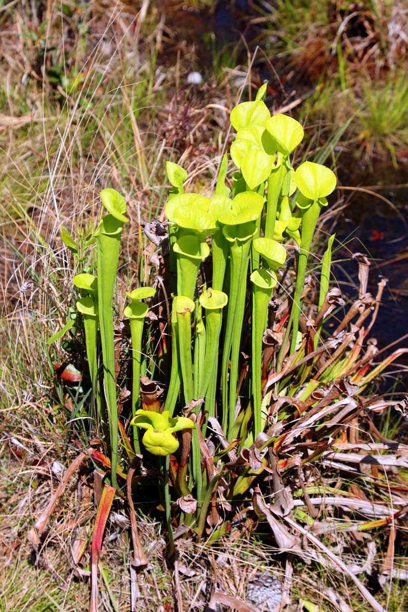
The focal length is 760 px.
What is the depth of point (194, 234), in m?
1.212
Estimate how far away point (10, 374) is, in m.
1.767
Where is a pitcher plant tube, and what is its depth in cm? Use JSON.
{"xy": [104, 306], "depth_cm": 126.9}
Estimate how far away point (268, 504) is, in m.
1.529
